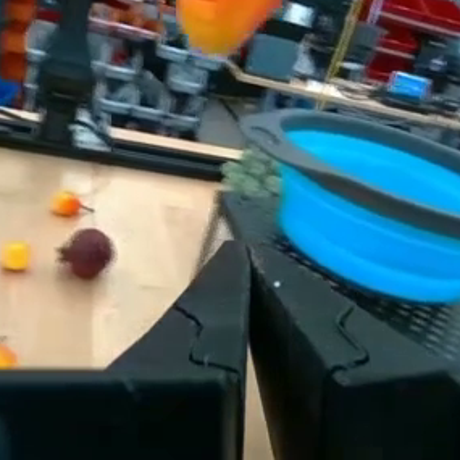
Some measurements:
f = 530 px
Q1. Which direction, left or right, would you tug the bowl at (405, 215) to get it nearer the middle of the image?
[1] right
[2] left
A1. 2

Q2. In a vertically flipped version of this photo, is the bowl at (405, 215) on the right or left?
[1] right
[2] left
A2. 1

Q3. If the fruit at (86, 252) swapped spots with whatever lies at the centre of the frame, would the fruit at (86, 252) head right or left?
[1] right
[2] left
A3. 1

